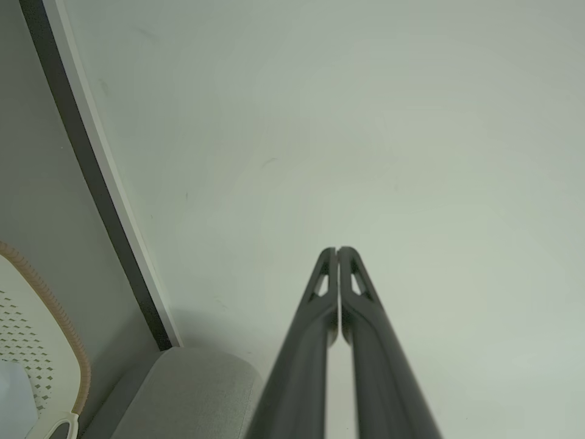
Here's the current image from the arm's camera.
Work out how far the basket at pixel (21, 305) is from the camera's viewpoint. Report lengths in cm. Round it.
From the lens, the basket at pixel (21, 305) is about 40 cm away.
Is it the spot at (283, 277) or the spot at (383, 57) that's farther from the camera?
Measured from the camera, the farther of the spot at (283, 277) and the spot at (383, 57) is the spot at (283, 277).
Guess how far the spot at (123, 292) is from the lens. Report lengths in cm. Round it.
The spot at (123, 292) has a depth from the camera of 75 cm.
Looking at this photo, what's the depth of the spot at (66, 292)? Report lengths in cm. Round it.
The spot at (66, 292) is at a depth of 60 cm.
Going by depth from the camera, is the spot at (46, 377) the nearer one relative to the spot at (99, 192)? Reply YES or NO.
YES
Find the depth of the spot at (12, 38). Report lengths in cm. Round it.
Along the camera's viewing axis, the spot at (12, 38) is 49 cm out.
